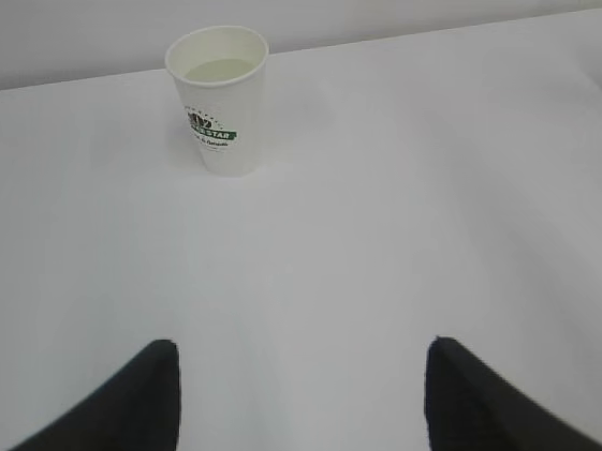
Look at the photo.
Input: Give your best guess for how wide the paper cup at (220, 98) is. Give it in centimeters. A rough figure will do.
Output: about 7 cm
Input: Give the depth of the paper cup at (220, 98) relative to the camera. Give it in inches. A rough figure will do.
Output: about 17 in
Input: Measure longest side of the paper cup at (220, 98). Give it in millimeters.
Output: about 132 mm
